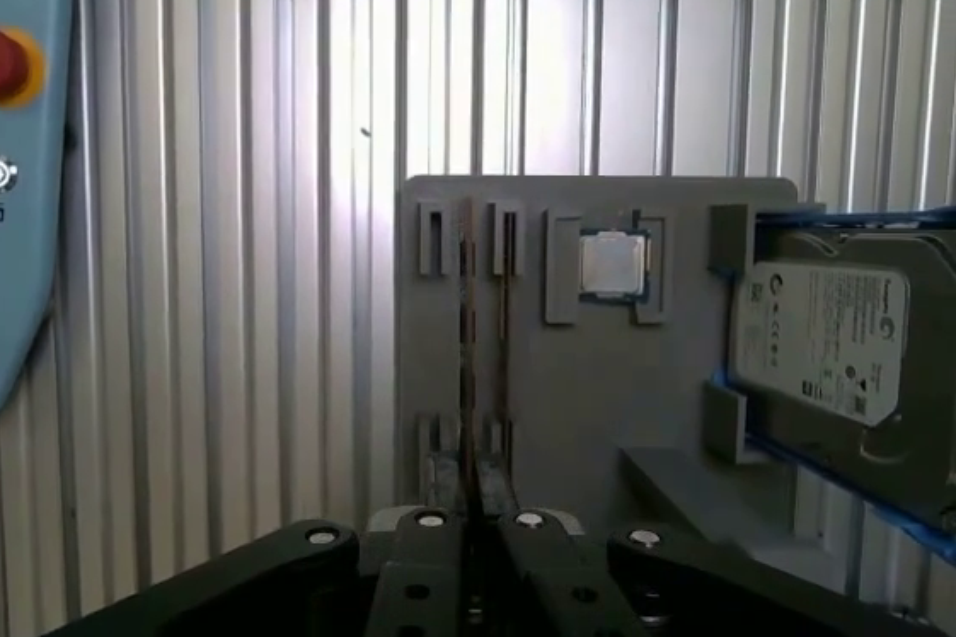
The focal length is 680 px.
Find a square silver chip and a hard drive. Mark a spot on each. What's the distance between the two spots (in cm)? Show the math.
Square silver chip: pixel (614, 266), depth ≈ 34.0 cm
Hard drive: pixel (832, 327), depth ≈ 26.7 cm
Offset in the image plane ≈ 7.2 cm
Depth offset = 34.0 − 26.7 = 7.3 cm
Distance = √(offset in the image plane² + depth offset²) = √(7.2² + 7.3²) = 10.3 cm
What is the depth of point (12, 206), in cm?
31.5
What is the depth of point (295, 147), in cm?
34.8
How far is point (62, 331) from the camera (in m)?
0.356
